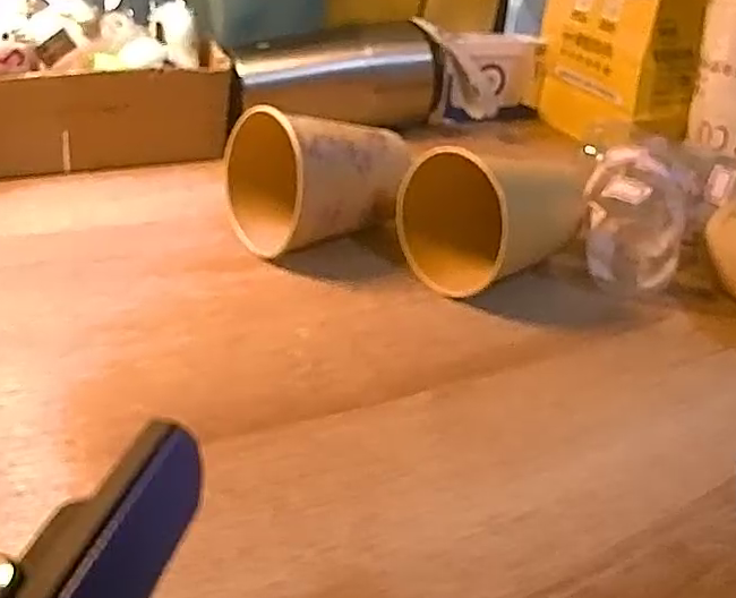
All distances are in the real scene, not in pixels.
* **est. distance the point at [69, 413] to the point at [15, 532]:** 59 millimetres.
* **the point at [15, 532] z-depth:** 186 millimetres.
* **sensor-to-point at [113, 202] distance:** 396 millimetres.
* **further back: the point at [704, 211] or the point at [69, 413]:** The point at [704, 211].
* **3D distance between the point at [113, 202] and the point at [545, 462]:** 291 millimetres.
* **the point at [627, 278] camera distance:** 349 millimetres.
* **camera depth of the point at [540, 575]:** 193 millimetres.
* **depth of the point at [545, 462]:** 238 millimetres.
